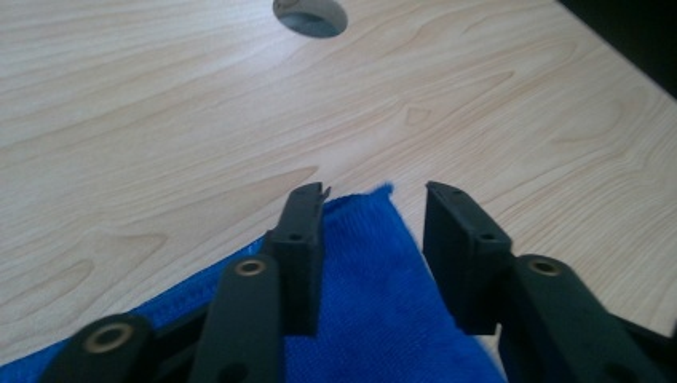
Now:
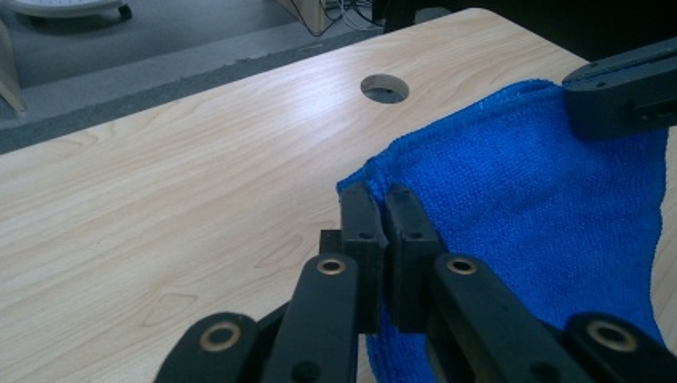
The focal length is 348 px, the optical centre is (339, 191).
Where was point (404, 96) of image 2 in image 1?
[339, 30]
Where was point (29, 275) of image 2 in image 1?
out of view
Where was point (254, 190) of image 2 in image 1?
[28, 159]
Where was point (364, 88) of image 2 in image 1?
[282, 9]
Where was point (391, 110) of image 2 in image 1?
[315, 48]
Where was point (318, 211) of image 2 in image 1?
[144, 210]
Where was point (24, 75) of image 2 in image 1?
out of view
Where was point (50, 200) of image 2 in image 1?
out of view
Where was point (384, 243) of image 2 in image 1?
on the gripper
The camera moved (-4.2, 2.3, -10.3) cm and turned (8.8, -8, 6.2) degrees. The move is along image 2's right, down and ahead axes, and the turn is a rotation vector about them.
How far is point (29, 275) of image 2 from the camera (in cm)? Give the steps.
Same point in image 1: out of view, so can't triangulate
Depth ≈ 20.7 cm
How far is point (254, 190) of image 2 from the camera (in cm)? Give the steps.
Same point in image 1: (28, 159)
Lens distortion: small
Without the rotation = (28, 159) rotated by (-8.8, 8, -6.2) degrees = (106, 241)
Shift in x = 106 − 254 = -148 px
Pixels from centre = 106 − 339 = -233 px
Depth = (focal length × move right − pixels from centre × move ahead) / shift = (348 × (-4.2) − (-233) × (-10.3)) / (-148) = (-1461.6 − 2399.9) / (-148) = -3861.5 / (-148) = 26.1 cm
